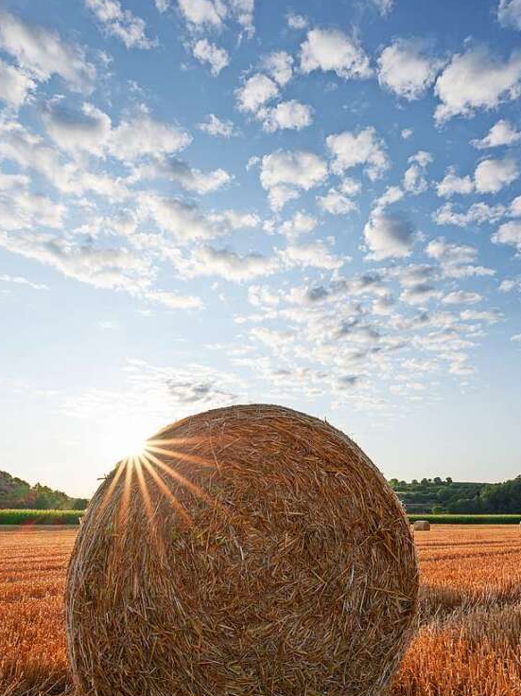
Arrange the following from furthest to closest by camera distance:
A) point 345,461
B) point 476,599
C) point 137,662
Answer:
point 476,599 > point 345,461 > point 137,662

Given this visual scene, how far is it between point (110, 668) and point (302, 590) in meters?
1.09

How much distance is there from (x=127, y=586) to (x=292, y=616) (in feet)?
2.94

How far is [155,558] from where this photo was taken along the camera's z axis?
332 cm

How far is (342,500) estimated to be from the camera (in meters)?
3.71

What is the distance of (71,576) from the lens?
12.0 feet

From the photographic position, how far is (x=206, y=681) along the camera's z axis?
3221 mm

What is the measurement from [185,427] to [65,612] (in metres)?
1.26

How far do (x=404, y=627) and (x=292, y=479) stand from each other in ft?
3.97

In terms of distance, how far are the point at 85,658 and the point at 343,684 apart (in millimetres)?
1431

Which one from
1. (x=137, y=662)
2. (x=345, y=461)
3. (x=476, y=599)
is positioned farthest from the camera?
(x=476, y=599)

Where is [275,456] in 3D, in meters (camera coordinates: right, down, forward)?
(0.09, 0.65, 3.67)

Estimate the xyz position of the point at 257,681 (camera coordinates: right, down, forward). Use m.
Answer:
(-0.01, 1.75, 3.24)

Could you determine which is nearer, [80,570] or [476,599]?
[80,570]

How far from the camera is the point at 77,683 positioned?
344cm

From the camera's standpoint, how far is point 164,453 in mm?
3789

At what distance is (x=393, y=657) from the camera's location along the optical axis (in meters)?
3.73

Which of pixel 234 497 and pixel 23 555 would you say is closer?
pixel 234 497

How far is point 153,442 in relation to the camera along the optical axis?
4.02 m

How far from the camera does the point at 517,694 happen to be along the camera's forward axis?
3.78 meters

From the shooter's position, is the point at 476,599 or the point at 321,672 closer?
the point at 321,672

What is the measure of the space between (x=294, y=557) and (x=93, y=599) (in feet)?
3.65

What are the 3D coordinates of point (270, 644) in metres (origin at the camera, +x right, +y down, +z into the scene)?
(0.06, 1.57, 3.27)
